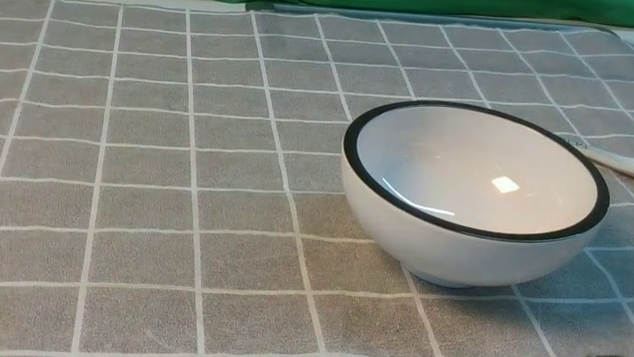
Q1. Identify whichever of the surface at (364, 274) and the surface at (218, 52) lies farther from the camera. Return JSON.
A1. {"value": "surface at (218, 52)"}

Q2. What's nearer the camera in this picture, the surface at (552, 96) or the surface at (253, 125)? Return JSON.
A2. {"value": "surface at (253, 125)"}

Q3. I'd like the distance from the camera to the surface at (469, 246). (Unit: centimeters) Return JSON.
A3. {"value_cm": 31.2}

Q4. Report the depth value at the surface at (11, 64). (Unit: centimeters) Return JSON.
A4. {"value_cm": 48.3}

